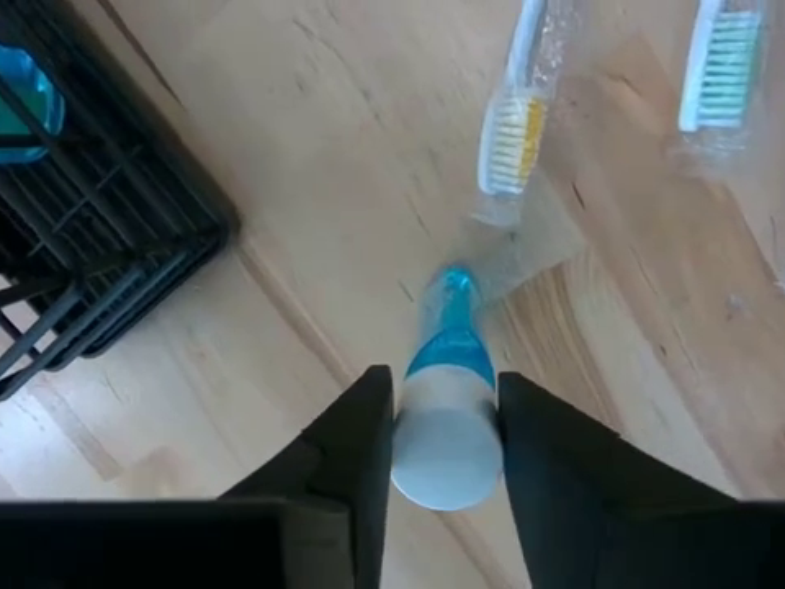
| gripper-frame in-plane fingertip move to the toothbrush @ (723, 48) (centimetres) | 7.9 to the right and 7.1 up |
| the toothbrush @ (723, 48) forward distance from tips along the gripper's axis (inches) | 2.4 |
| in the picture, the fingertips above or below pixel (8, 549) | above |
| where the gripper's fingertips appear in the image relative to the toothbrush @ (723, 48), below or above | below |
